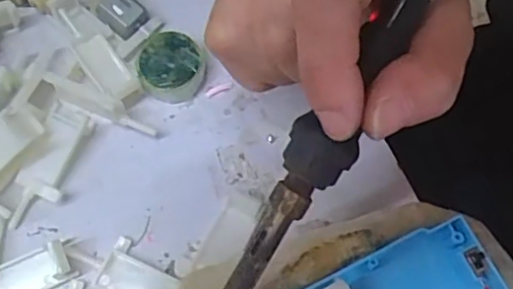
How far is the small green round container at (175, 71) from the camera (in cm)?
29.4
